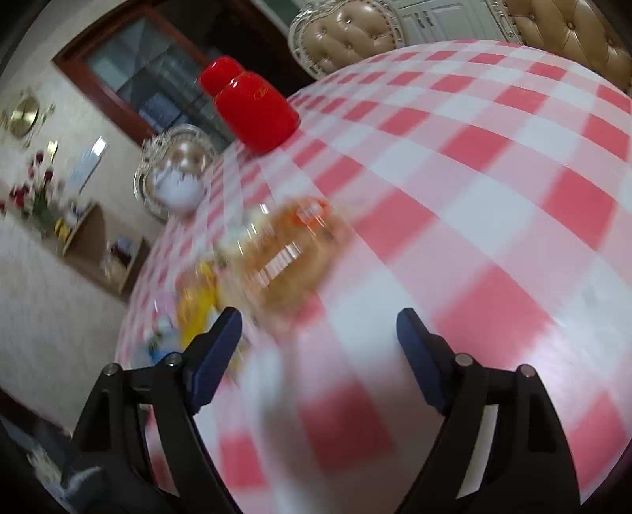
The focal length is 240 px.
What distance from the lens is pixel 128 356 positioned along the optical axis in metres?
0.411

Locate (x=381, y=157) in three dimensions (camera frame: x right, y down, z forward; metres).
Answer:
(0.063, -0.091, 0.230)

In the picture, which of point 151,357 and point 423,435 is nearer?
point 423,435

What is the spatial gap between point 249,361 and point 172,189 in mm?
482

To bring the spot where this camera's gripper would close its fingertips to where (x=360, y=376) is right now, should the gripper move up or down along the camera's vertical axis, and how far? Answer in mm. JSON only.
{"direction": "down", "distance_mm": 41}

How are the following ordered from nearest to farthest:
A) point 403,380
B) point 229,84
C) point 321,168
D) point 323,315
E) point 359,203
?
point 403,380 < point 323,315 < point 359,203 < point 321,168 < point 229,84

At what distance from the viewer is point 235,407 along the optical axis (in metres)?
0.167

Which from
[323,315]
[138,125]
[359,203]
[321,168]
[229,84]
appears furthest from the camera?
[138,125]

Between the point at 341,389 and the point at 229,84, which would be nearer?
the point at 341,389

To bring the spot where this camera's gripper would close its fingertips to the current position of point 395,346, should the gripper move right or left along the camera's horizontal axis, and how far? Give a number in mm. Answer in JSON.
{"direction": "right", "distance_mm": 42}

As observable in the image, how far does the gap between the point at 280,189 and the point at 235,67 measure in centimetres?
26.3

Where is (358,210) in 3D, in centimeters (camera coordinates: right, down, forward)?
(3.4, -3.2, 20.8)

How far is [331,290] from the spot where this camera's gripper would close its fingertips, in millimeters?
51

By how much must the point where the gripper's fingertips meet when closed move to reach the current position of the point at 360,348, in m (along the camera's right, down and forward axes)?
(0.024, 0.027, 0.011)

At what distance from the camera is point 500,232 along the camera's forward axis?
0.393ft

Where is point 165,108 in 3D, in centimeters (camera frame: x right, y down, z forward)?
(-209.9, -187.5, 241.2)

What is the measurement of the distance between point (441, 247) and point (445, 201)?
0.039 metres

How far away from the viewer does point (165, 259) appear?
533mm

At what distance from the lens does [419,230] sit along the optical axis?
16.0cm

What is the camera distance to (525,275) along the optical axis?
0.321ft

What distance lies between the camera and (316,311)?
0.177 meters

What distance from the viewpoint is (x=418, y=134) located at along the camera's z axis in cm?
21.4

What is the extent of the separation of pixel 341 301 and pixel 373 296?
0.024 meters

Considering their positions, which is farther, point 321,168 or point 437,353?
point 321,168

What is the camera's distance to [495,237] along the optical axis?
0.397ft

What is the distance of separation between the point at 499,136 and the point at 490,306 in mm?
149

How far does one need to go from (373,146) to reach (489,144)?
0.128 metres
